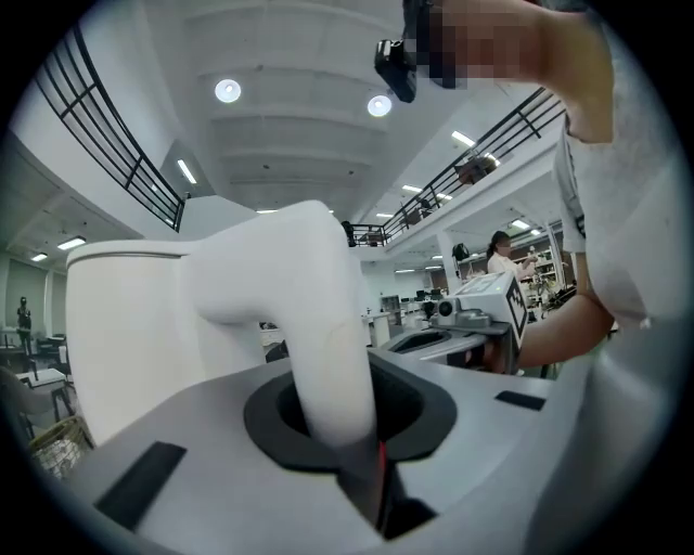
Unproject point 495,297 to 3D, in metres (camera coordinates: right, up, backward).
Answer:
(0.160, -0.025, -0.138)

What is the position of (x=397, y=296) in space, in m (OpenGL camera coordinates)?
(1.890, -0.816, -5.776)

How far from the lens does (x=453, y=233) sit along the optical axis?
3253mm

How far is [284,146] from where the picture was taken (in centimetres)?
359.6

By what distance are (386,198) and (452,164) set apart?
8.922 ft

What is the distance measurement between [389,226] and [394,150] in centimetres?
237.5

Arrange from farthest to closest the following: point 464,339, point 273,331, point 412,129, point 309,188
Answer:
point 309,188, point 412,129, point 273,331, point 464,339

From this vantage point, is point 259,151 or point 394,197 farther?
point 394,197

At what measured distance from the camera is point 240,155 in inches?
136.23

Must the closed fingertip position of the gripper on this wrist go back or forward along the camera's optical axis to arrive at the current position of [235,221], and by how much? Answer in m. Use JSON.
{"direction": "forward", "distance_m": 2.539}

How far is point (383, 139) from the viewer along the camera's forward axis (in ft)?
12.404

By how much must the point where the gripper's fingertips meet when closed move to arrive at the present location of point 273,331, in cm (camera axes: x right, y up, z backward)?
(-111.9, -83.3, -223.3)

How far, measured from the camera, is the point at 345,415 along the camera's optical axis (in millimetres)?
62

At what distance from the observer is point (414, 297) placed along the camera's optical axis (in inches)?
223.39

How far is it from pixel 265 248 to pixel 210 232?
347.5 centimetres

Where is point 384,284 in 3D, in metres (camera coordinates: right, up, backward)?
(1.393, -0.374, -5.757)

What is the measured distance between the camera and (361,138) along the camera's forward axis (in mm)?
3706

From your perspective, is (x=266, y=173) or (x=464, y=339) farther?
(x=266, y=173)

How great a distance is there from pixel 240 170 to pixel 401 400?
5905 millimetres

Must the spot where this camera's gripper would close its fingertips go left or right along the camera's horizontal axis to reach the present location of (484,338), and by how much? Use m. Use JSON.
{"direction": "right", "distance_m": 0.124}

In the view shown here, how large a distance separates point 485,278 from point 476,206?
3.399 meters

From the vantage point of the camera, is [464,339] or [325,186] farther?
[325,186]

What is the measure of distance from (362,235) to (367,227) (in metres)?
0.399

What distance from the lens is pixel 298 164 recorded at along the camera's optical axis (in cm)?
423.6

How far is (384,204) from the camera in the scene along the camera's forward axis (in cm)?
564.3

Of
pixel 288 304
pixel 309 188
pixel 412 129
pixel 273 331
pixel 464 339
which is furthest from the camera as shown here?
pixel 309 188

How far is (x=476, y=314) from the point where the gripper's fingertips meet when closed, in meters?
0.144
